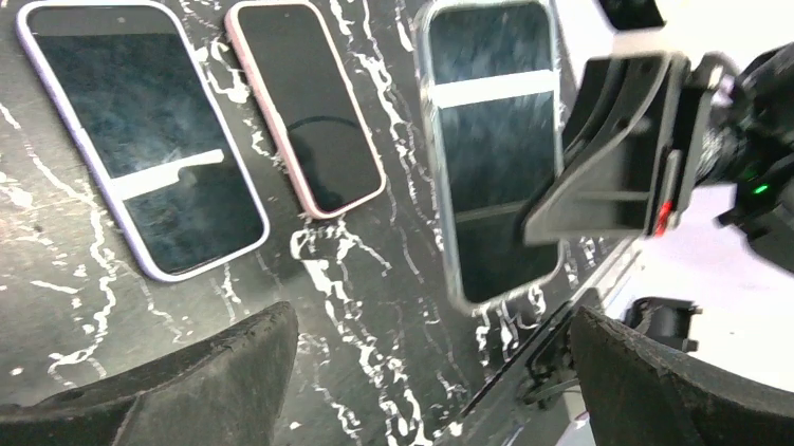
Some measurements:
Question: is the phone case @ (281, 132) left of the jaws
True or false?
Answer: True

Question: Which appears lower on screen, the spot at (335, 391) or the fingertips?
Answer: The spot at (335, 391)

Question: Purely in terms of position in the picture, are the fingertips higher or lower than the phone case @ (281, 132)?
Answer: Lower

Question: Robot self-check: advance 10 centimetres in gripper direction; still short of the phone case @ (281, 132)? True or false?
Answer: True

